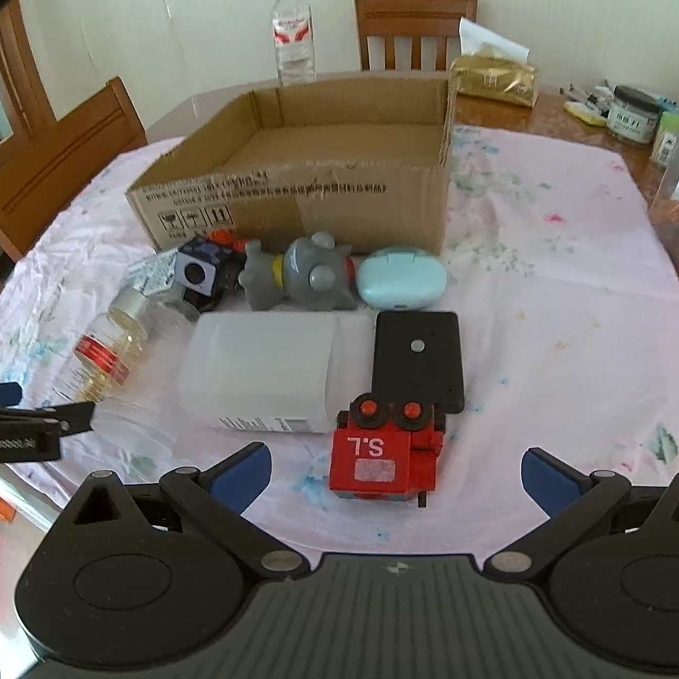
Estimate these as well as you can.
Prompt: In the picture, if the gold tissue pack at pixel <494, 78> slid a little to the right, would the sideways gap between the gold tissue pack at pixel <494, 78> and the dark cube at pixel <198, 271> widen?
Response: yes

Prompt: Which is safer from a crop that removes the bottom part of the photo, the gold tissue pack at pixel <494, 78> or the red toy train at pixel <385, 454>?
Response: the gold tissue pack

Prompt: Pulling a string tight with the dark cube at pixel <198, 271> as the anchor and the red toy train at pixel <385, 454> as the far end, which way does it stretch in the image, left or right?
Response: right

